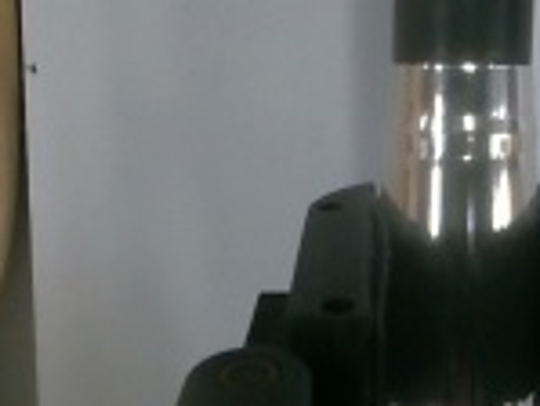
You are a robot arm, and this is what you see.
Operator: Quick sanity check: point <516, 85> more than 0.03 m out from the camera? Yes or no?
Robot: Yes.
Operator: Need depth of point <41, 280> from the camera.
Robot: 0.189 m or so.
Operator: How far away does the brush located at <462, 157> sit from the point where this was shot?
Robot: About 0.073 m from the camera.
